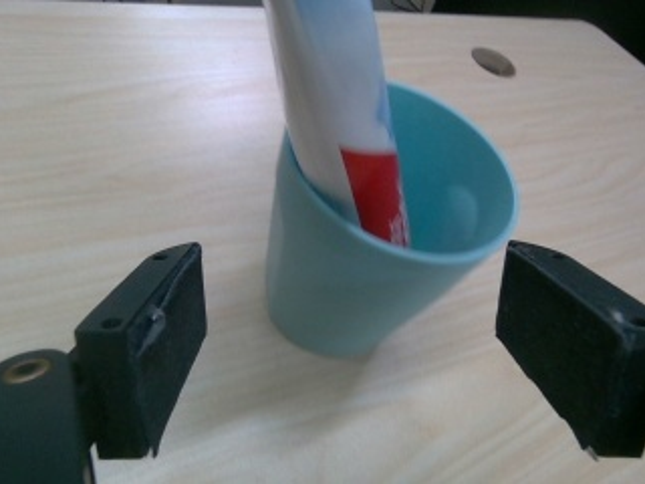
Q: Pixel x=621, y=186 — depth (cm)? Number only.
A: 37.5
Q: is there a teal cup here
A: Yes.
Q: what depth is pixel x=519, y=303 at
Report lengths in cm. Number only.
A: 9.3
